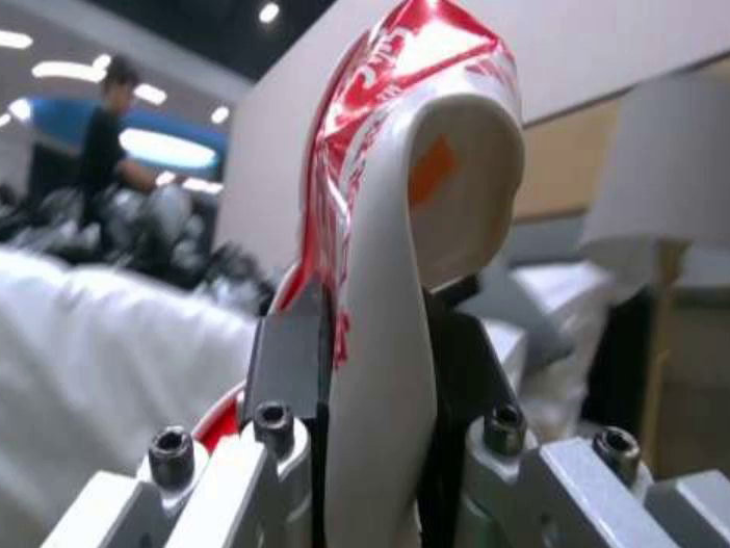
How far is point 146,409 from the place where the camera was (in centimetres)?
55.9

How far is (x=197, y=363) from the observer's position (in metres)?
0.608

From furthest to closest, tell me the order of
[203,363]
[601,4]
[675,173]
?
[601,4], [675,173], [203,363]

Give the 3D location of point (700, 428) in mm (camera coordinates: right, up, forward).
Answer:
(634, -222, 1003)

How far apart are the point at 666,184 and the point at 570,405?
387mm

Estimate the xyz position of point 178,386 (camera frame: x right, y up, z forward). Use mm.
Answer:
(-226, -102, 587)

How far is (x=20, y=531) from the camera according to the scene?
1.566ft

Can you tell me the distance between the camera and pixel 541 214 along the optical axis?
4.469ft

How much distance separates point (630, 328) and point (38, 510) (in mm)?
1086

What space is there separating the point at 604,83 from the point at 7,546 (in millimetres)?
1371

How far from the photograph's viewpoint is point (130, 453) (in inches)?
21.20

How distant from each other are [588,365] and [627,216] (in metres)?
0.334

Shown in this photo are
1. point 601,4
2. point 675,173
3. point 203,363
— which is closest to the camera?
point 203,363

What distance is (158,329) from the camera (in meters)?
0.593

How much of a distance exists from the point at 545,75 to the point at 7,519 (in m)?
1.434

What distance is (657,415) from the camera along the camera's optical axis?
1074mm

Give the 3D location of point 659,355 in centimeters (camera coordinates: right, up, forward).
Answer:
(59.3, -12.5, 106.9)

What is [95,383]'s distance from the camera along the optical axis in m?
0.534

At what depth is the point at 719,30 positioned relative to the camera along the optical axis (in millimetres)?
1098

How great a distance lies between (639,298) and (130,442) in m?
1.002

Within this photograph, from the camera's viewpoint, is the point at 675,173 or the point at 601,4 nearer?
the point at 675,173
